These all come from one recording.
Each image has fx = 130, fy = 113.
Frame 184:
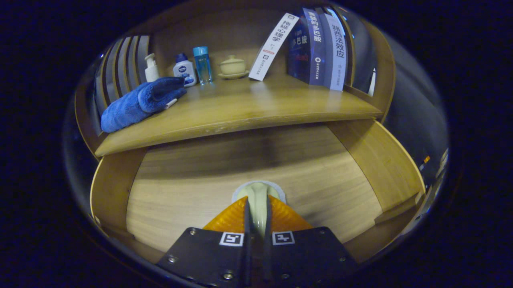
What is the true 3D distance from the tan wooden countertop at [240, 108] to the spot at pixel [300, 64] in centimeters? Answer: The distance separating the tan wooden countertop at [240, 108] and the spot at pixel [300, 64] is roughly 23.1 cm.
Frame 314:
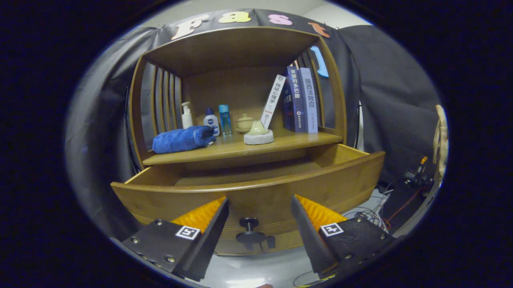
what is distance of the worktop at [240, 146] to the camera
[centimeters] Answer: The photo places the worktop at [240, 146] at a depth of 30.5 cm.
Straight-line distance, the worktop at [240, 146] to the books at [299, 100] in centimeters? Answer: The distance separating the worktop at [240, 146] and the books at [299, 100] is roughly 25.3 cm.
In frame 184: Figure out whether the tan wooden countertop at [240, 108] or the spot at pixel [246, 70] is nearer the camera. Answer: Of the spot at pixel [246, 70] and the tan wooden countertop at [240, 108], the shallower in depth is the tan wooden countertop at [240, 108].
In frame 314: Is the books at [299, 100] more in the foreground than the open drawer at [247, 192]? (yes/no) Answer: no
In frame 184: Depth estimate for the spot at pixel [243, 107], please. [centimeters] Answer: The depth at the spot at pixel [243, 107] is 14.5 cm.
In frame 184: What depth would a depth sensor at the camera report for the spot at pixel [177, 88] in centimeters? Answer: The distance between the camera and the spot at pixel [177, 88] comes out to 20.5 cm.
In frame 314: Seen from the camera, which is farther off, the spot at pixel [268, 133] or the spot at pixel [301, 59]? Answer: Of the spot at pixel [268, 133] and the spot at pixel [301, 59], the more distant from the viewpoint is the spot at pixel [301, 59].
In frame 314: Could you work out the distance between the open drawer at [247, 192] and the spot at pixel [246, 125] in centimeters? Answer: The open drawer at [247, 192] and the spot at pixel [246, 125] sit about 38.2 cm from each other.
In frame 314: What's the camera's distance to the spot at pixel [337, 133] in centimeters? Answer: The distance from the camera to the spot at pixel [337, 133] is 31.0 cm.
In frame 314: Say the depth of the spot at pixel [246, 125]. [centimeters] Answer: The spot at pixel [246, 125] appears at a camera distance of 48.6 cm.
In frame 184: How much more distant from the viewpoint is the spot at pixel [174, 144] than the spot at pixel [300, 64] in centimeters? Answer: The difference in camera distance, the spot at pixel [174, 144] minus the spot at pixel [300, 64], is 4.0 cm.
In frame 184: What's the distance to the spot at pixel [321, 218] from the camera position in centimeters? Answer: From the lens, the spot at pixel [321, 218] is about 14.5 cm away.
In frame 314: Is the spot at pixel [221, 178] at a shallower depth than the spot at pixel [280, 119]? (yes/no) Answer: yes
